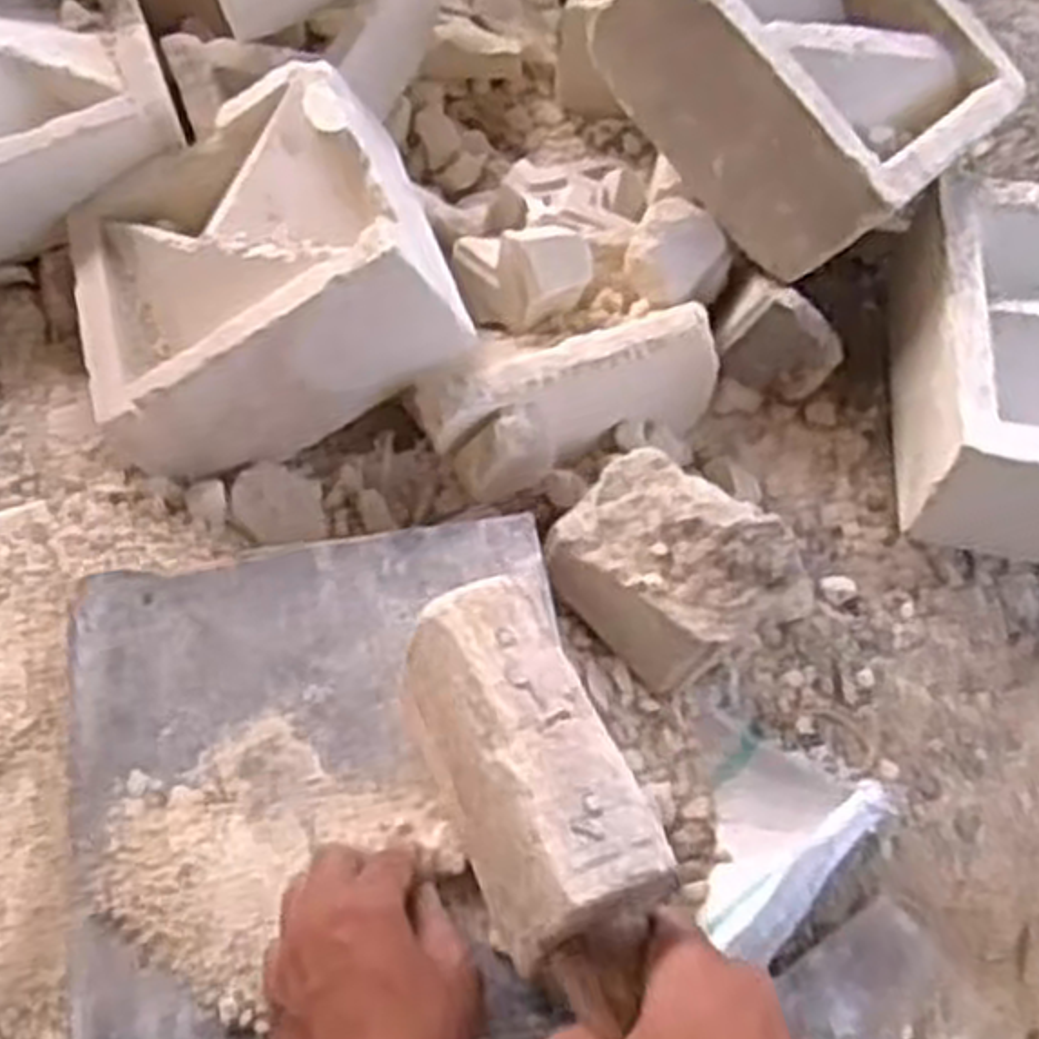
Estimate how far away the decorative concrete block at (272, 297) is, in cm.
84.9
